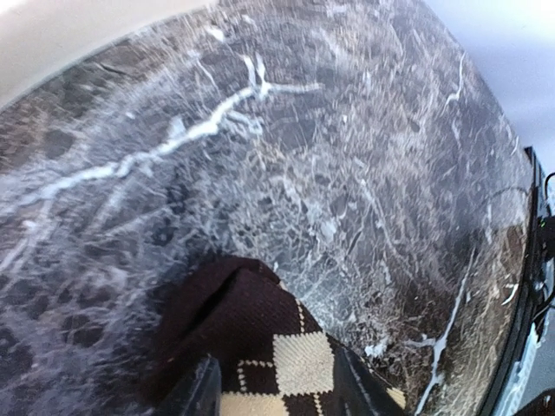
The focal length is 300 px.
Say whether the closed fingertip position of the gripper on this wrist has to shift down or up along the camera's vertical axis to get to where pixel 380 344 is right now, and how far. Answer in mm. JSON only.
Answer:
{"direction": "down", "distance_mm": 30}

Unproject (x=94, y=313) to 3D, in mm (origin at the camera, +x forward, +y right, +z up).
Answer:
(104, -74, -43)

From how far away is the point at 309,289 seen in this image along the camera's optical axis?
0.15 meters

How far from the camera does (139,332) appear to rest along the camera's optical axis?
110 mm

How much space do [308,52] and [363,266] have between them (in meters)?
0.15

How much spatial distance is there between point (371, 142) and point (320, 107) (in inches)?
1.73

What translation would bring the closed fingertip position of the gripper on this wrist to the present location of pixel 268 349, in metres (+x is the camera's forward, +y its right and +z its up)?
(0.028, -0.003, -0.008)

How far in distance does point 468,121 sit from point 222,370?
1.132 ft

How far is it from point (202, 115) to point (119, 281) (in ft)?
0.29

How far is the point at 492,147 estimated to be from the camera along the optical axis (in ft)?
0.98

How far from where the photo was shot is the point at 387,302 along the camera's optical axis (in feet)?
0.55

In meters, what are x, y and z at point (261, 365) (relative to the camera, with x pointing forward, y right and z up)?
(0.117, -0.004, -0.067)

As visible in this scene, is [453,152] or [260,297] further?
[453,152]

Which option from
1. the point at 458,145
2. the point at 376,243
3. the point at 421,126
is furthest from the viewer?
the point at 458,145

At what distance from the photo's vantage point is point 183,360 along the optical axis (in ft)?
0.36

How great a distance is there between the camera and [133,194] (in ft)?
0.40

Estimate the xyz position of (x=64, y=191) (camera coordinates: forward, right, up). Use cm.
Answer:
(11.0, -9.1, 0.8)

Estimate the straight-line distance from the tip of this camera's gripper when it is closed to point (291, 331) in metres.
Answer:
0.03

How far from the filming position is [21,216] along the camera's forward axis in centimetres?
9.8

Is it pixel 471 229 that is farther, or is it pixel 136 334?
pixel 471 229

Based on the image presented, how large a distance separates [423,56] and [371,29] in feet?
0.27

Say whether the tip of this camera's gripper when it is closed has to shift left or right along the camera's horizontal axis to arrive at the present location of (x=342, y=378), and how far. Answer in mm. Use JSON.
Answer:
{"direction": "right", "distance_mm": 20}

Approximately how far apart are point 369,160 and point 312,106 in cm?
5.2

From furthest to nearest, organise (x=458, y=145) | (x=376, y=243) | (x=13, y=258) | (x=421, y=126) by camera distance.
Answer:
(x=458, y=145), (x=421, y=126), (x=376, y=243), (x=13, y=258)

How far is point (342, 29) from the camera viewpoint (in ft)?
0.71

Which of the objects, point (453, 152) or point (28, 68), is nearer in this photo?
point (28, 68)

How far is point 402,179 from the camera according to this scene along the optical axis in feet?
0.65
